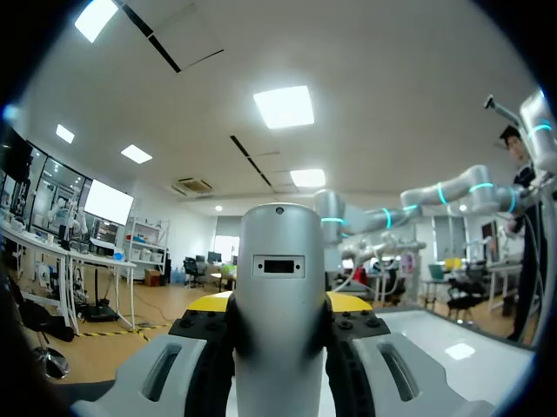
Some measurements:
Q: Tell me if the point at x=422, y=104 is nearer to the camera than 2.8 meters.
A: yes
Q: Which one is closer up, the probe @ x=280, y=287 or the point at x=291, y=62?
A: The probe @ x=280, y=287, I think.
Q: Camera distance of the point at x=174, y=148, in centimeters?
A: Approximately 263.4 centimeters.
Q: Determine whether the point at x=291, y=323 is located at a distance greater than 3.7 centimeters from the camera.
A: yes
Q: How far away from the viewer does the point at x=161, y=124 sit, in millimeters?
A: Looks like 2046 millimeters.
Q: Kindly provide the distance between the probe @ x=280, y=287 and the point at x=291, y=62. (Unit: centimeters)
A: About 195.8 centimeters apart.
